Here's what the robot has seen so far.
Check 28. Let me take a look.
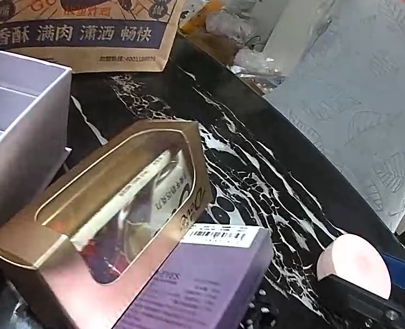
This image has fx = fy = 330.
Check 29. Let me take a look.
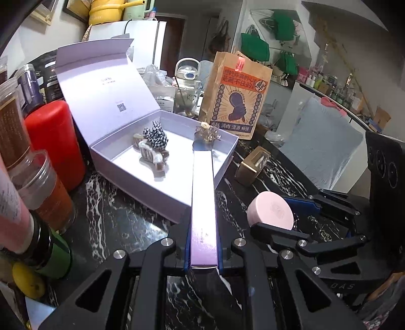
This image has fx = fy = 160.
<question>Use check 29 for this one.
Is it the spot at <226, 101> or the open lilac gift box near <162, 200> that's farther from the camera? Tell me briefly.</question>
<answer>The spot at <226, 101> sits farther back.</answer>
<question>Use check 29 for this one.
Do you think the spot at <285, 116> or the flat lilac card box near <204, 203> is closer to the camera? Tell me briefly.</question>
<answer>It's the flat lilac card box near <204, 203>.</answer>
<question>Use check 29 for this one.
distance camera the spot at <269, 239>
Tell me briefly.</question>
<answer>Estimated at 11.3cm.</answer>
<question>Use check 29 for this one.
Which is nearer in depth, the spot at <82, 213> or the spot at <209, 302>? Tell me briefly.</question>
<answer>The spot at <209, 302> is closer.</answer>
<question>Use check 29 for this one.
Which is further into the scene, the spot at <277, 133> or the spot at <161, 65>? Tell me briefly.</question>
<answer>That would be the spot at <161, 65>.</answer>
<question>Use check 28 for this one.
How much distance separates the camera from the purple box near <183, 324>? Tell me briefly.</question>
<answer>Its depth is about 10.0cm.</answer>
